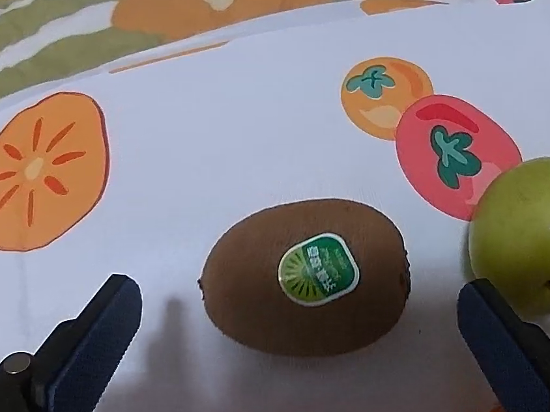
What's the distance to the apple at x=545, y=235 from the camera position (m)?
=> Roughly 0.102 m
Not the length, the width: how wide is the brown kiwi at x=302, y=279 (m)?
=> Roughly 0.062 m
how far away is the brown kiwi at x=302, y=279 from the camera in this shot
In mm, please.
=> Roughly 103 mm
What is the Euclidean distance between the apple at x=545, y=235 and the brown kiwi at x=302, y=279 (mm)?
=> Roughly 73 mm
